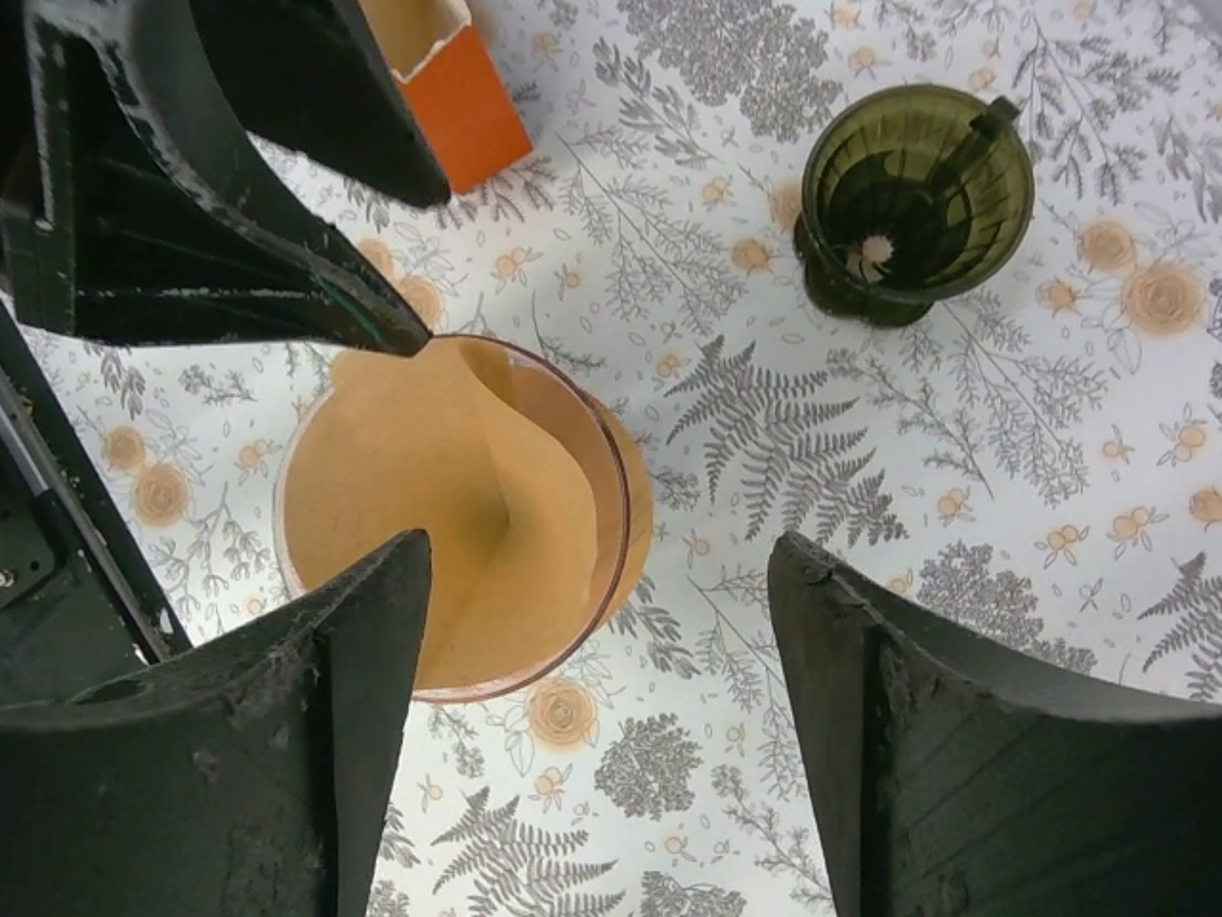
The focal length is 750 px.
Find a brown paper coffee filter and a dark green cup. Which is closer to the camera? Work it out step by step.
Brown paper coffee filter: at (417, 444), depth ≈ 26.4 cm
Dark green cup: at (919, 182), depth ≈ 39.8 cm
Depths: 26.4 < 39.8
Closer: brown paper coffee filter
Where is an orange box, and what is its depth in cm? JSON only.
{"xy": [434, 52], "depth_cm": 34.0}
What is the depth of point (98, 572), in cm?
47.9
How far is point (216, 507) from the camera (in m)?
0.47
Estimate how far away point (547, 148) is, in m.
0.46
